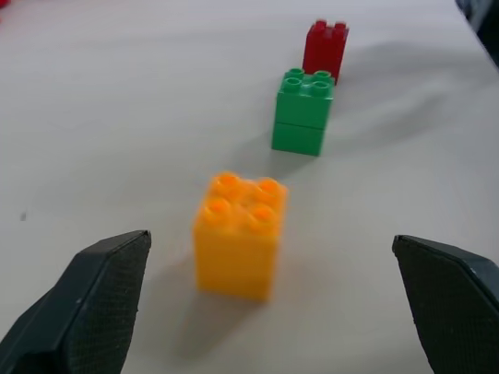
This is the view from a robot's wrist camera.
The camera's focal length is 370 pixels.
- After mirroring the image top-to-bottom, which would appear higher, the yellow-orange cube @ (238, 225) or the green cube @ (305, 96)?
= the yellow-orange cube
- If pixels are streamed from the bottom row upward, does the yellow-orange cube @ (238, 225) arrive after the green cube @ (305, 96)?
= no
